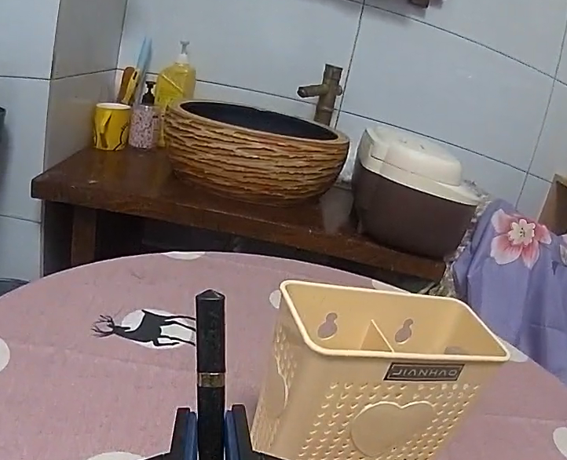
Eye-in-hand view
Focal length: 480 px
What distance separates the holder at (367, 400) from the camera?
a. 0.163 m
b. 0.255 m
b. 0.255 m
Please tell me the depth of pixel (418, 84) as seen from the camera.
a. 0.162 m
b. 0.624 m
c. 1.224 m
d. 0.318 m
c. 1.224 m
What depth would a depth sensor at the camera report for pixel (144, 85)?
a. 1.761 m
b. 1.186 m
b. 1.186 m
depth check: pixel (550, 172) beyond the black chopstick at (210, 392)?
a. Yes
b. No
a. Yes
